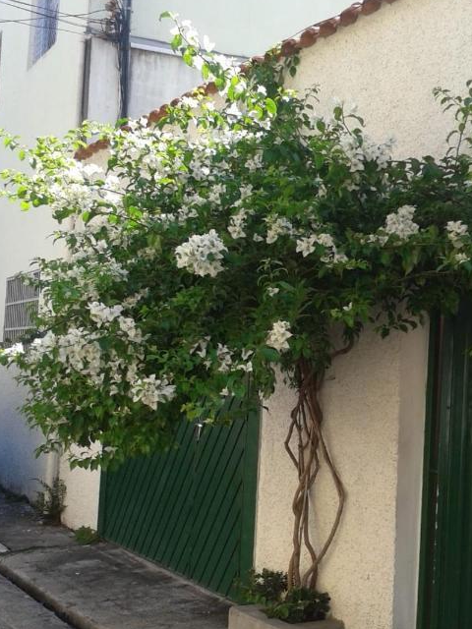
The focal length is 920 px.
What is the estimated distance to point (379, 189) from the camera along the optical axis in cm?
475

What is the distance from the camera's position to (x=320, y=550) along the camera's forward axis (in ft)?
19.2

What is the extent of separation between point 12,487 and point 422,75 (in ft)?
27.6

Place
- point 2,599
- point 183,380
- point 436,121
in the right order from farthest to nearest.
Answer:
point 2,599
point 436,121
point 183,380

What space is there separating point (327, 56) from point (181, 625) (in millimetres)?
3934

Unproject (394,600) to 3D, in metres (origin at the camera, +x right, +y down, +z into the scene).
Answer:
(0.91, 1.63, 5.20)

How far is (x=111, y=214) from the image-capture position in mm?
5231

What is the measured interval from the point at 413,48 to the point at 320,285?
175cm

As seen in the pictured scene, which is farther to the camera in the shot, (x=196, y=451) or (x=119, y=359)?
(x=196, y=451)

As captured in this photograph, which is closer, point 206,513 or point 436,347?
point 436,347

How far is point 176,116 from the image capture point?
5.74 meters

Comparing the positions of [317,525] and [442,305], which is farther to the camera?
[317,525]

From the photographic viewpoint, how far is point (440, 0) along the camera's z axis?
212 inches

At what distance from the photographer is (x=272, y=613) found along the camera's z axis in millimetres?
5599

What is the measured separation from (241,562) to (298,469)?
1.23 meters

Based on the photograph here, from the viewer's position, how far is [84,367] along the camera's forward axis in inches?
176

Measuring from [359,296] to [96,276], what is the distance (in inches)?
52.2

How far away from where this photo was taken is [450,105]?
15.9 feet

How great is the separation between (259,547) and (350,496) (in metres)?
1.14

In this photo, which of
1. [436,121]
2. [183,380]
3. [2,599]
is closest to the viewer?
[183,380]

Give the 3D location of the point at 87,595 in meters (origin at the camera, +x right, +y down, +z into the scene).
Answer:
(-1.14, 2.14, 7.03)

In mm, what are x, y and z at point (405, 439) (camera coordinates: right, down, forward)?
(984, 727, 5307)

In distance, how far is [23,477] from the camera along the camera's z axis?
1149cm
